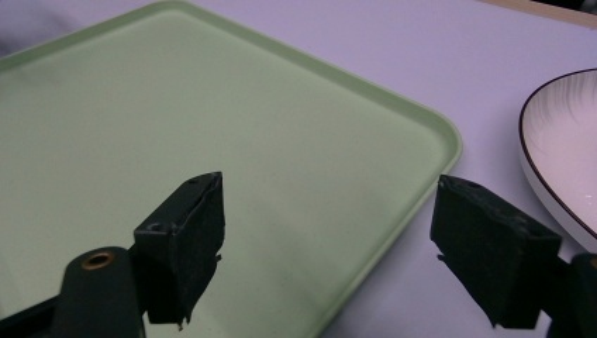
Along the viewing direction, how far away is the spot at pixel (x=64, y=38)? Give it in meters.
Roughly 0.319 meters.
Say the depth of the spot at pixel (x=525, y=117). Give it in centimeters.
Roughly 18.1 centimeters.
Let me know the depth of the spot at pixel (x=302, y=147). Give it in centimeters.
Roughly 21.2 centimeters.
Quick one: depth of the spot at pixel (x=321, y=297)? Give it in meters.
Roughly 0.147 meters.
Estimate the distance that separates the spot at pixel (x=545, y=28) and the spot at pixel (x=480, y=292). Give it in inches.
Roughly 13.5 inches.
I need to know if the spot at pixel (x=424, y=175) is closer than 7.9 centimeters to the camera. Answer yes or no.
No.
